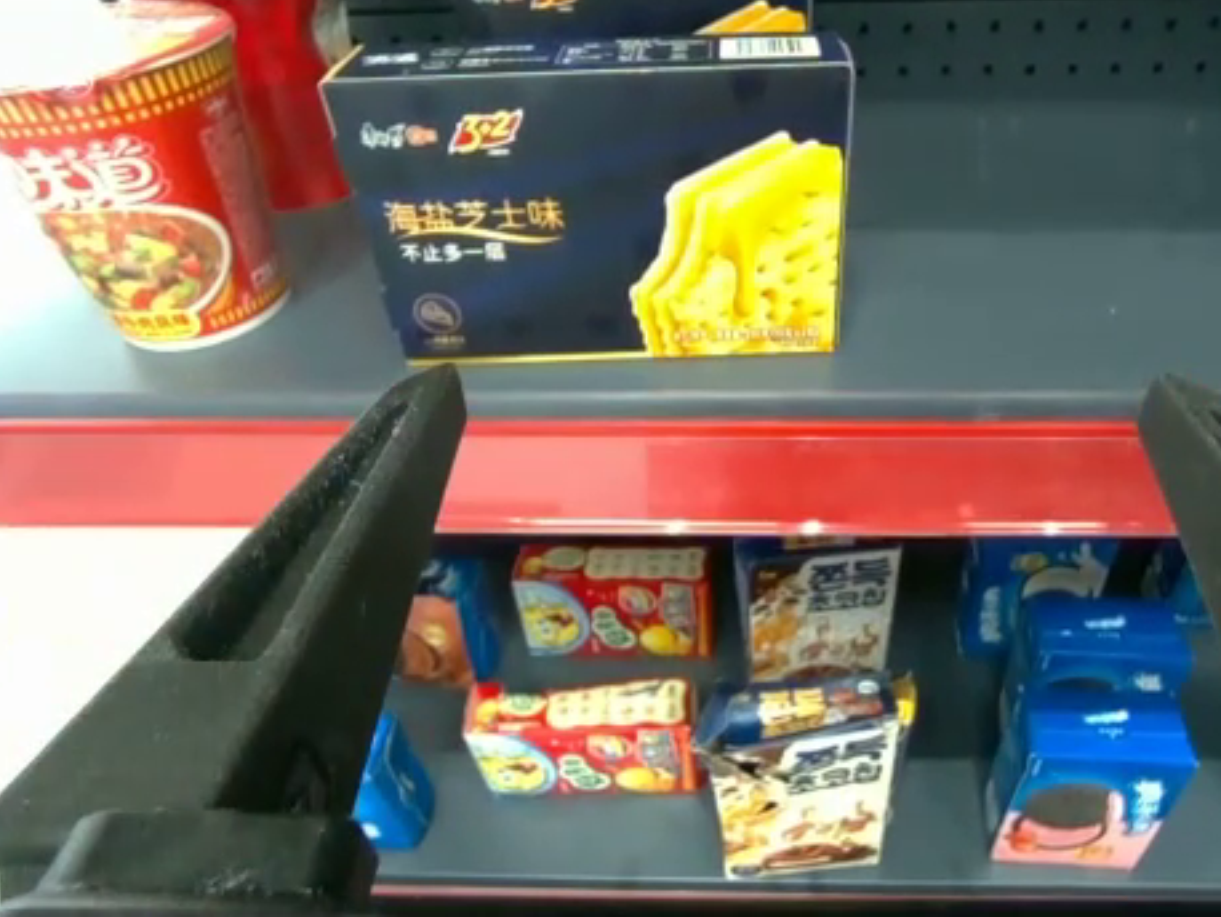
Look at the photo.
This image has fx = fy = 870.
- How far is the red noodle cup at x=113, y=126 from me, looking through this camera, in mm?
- approximately 276 mm
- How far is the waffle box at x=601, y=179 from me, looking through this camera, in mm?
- approximately 274 mm
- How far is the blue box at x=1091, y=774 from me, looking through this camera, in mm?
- approximately 502 mm
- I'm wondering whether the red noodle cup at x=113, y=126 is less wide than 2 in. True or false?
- false
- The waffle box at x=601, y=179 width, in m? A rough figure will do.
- approximately 0.10 m
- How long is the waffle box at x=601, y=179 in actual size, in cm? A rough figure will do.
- approximately 16 cm
